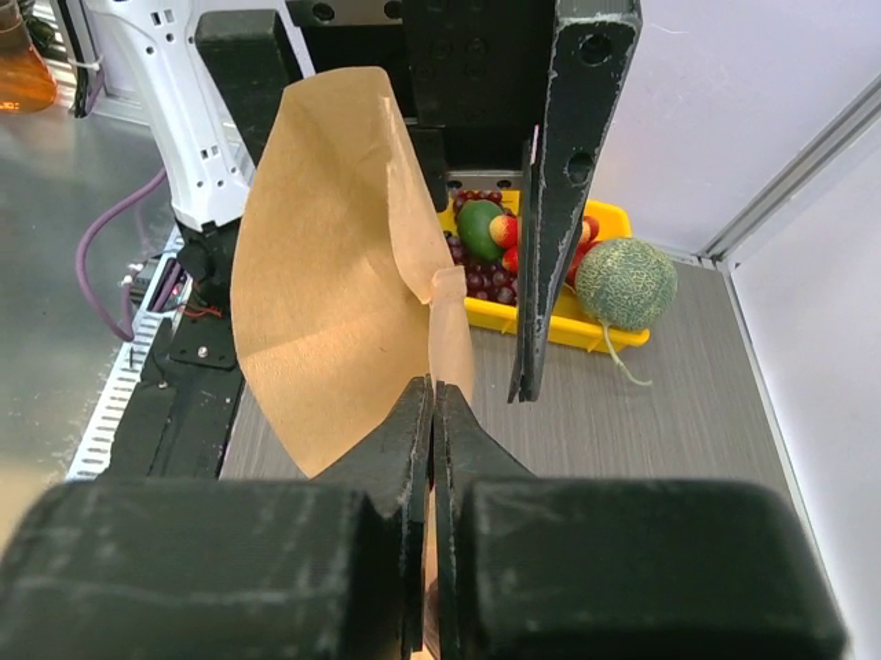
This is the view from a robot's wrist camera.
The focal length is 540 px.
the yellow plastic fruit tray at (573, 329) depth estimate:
68.5 centimetres
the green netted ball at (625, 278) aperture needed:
11.5 centimetres
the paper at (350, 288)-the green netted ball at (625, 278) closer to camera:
The paper
